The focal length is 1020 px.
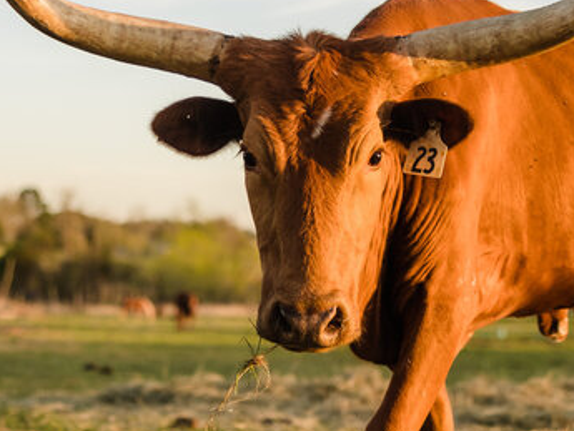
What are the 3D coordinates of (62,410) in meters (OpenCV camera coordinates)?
(-2.33, 2.03, 10.35)

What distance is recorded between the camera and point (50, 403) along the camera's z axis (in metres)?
10.9

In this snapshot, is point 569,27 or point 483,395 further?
point 483,395

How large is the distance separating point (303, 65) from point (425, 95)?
632 millimetres

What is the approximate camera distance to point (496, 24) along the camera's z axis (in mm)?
4039

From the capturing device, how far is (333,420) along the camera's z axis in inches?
396

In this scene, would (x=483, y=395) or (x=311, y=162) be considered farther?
(x=483, y=395)

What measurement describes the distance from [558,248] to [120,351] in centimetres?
1730

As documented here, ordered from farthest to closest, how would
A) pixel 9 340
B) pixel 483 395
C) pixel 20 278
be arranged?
1. pixel 20 278
2. pixel 9 340
3. pixel 483 395

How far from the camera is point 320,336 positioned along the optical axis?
137 inches

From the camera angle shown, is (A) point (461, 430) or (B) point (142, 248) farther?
(B) point (142, 248)

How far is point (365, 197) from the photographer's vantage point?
392 cm

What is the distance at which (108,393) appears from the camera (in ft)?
37.7

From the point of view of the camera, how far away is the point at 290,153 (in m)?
3.81

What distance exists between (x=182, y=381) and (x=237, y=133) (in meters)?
8.14

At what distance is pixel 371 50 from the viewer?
4088 millimetres

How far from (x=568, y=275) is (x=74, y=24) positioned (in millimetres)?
2699

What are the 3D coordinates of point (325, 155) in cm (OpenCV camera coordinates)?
(14, -22, 380)

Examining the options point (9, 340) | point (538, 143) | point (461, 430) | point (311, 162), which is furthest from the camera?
point (9, 340)

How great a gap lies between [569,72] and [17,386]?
9510 millimetres

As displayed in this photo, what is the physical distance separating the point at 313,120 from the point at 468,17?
1.64 metres

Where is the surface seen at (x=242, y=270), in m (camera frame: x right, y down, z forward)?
(-2.85, 3.46, 64.27)

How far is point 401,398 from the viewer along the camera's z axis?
4.15m
